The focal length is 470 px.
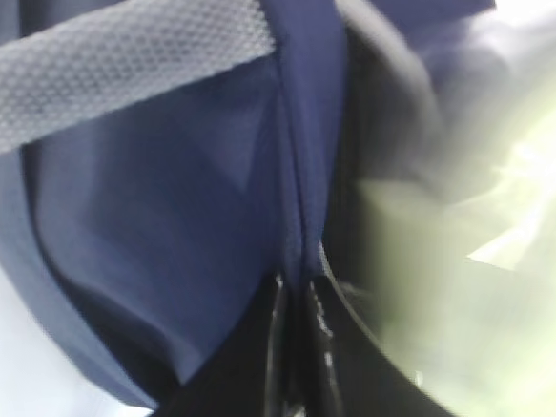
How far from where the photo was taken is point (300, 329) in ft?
0.354

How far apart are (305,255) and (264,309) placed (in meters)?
0.015

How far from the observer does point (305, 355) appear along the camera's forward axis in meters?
0.107

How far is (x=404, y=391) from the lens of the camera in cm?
7.1

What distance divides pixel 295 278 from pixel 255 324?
18 mm

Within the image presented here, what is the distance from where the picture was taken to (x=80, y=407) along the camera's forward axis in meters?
0.268

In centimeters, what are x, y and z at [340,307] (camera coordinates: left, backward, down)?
(-1.3, -9.9, 2.1)

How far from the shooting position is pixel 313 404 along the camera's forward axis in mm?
99

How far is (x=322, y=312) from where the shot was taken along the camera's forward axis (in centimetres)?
9.6

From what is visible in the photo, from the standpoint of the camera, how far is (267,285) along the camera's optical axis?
10.9 cm

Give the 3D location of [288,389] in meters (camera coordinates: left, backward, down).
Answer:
(-0.002, -0.108, 0.041)

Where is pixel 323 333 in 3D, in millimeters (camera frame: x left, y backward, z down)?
(-9, -89, 23)

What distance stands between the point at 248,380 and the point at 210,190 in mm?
50

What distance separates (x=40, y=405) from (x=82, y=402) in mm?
22

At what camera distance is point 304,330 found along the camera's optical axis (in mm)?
109

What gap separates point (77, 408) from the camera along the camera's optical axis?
0.876 ft
